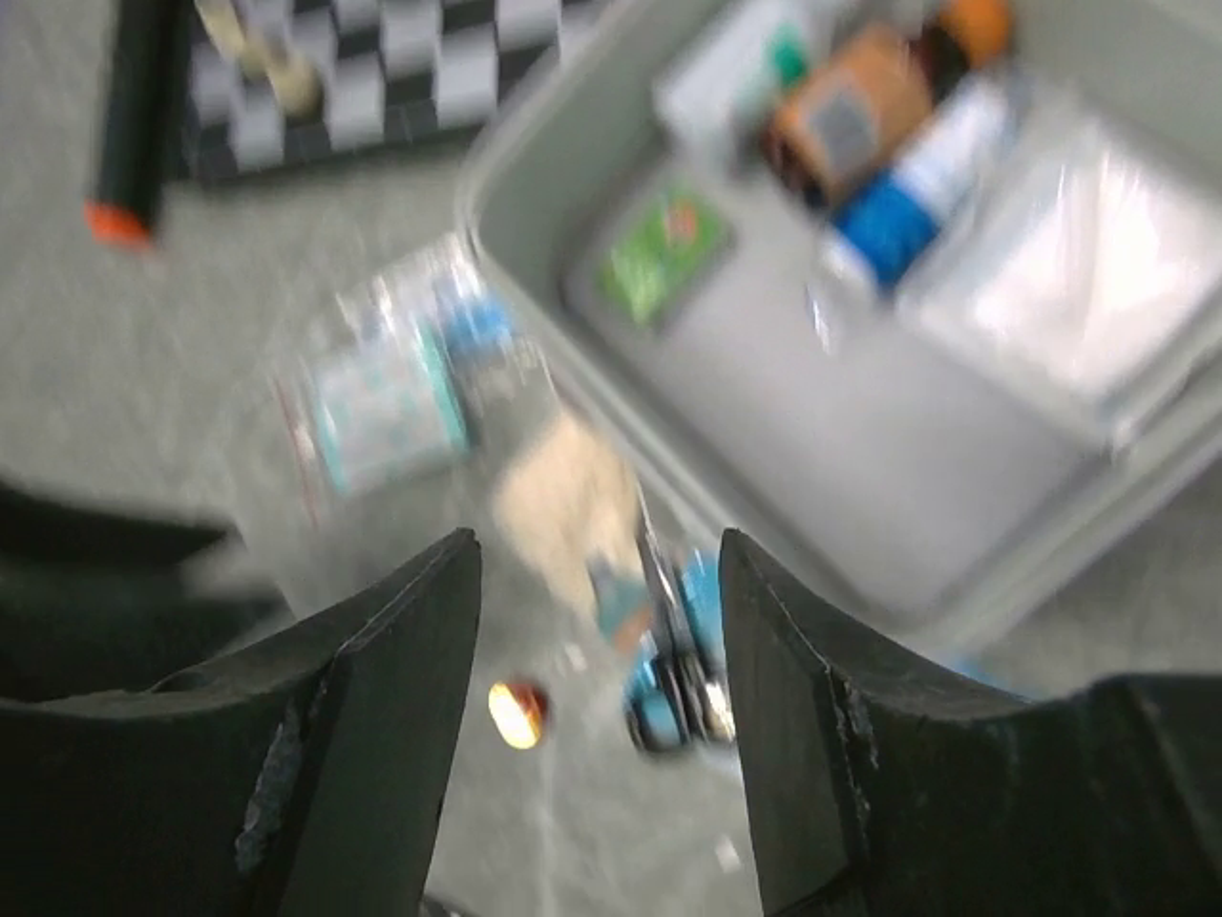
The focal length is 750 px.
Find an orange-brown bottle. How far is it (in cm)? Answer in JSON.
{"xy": [842, 125], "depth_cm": 29.3}
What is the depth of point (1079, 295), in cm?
27.6
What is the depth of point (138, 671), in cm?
23.9
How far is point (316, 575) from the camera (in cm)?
41.9
